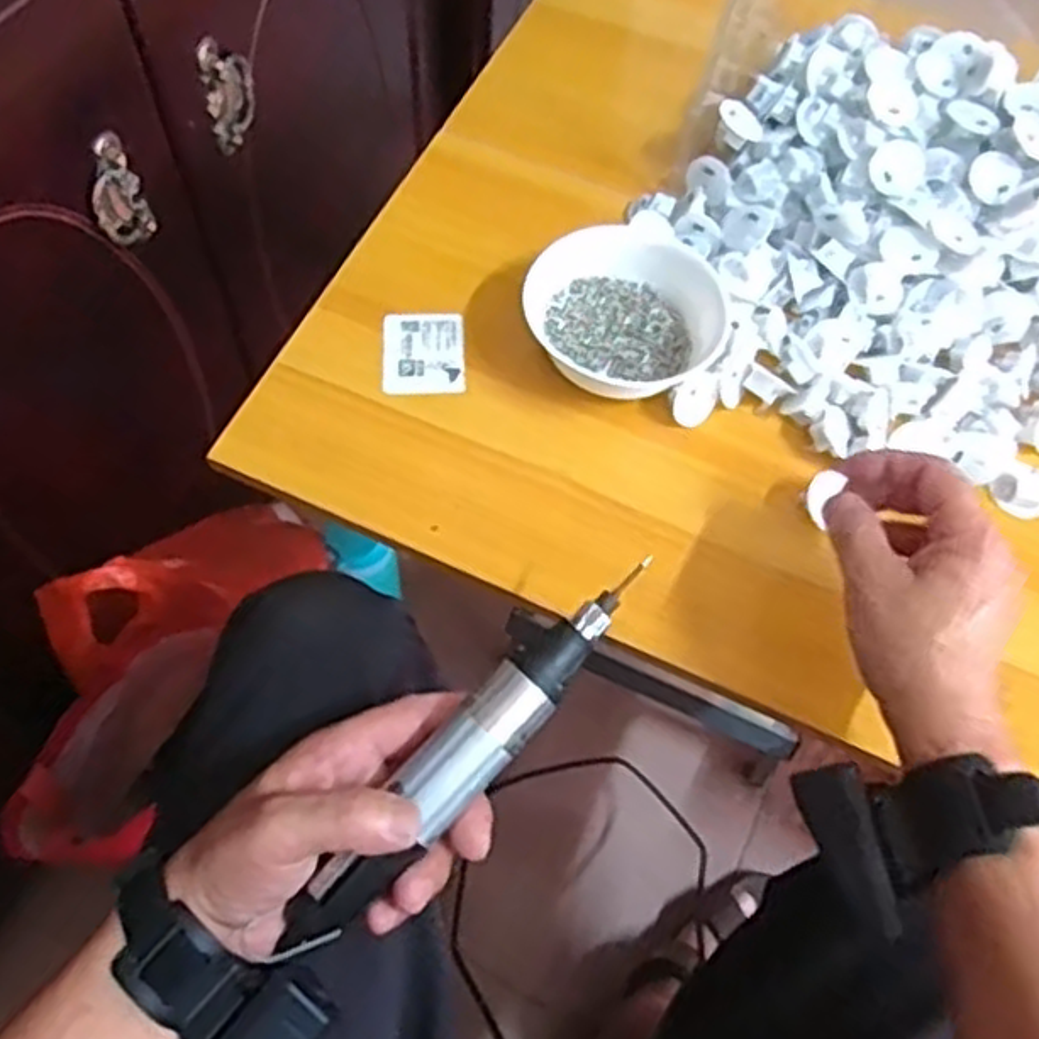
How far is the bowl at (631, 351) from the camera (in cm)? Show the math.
Endpoints: (521, 311), (727, 311)
True span ≈ 12.3 cm
Apparent span = 727 - 521 = 206 px
Focal length ≈ 980 px
Distance from the camera = focal length · true span / apparent span = 980 · 12.3 / 206 = 58.5 cm
